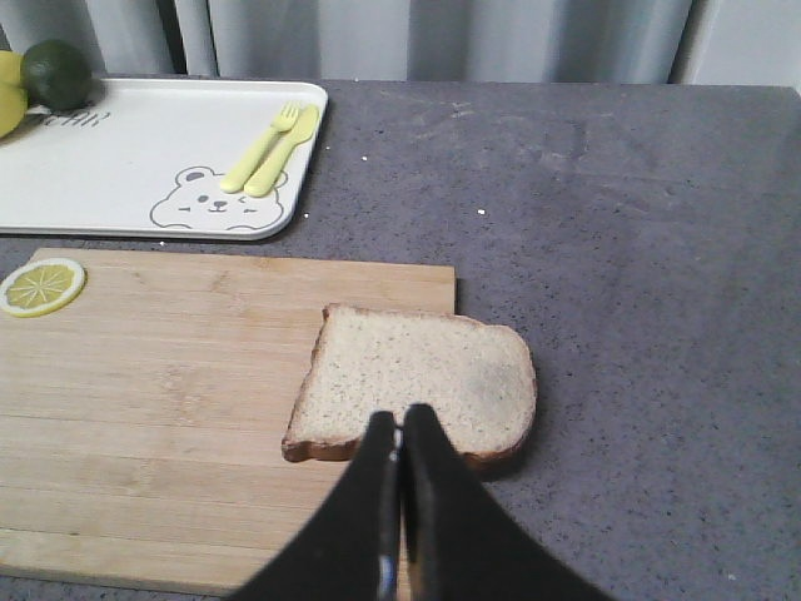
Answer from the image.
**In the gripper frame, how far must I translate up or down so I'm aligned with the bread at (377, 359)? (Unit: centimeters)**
10.2 cm down

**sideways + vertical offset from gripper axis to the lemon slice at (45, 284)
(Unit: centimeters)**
25.6 cm to the left, 8.4 cm down

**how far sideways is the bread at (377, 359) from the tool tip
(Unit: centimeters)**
1.7 cm to the left

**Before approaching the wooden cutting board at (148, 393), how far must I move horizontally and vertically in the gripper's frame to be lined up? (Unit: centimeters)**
15.7 cm to the left, 12.4 cm down

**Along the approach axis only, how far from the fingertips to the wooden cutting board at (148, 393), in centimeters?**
approximately 23.3 cm

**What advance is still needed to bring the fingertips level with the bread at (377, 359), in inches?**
approximately 9.3 in

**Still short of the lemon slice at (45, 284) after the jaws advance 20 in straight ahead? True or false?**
false

